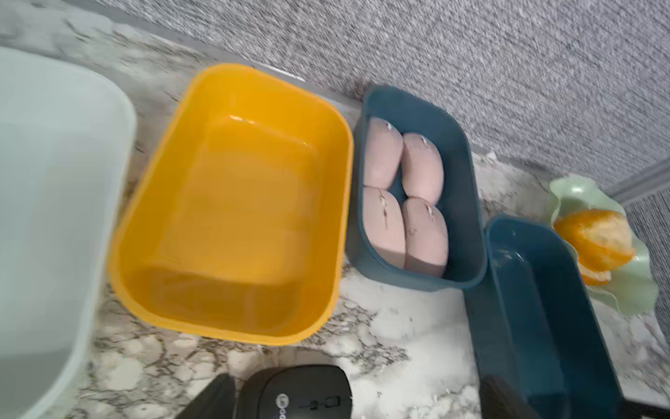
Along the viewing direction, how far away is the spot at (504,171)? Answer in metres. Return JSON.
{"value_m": 0.527}
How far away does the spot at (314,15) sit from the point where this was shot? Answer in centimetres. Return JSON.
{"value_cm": 39.5}
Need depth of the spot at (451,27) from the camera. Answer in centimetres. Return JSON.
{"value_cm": 40.0}
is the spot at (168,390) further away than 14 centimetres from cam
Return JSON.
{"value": true}
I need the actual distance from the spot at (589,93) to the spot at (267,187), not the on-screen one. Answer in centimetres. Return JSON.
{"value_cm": 51.4}
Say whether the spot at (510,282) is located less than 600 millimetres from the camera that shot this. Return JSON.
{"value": true}
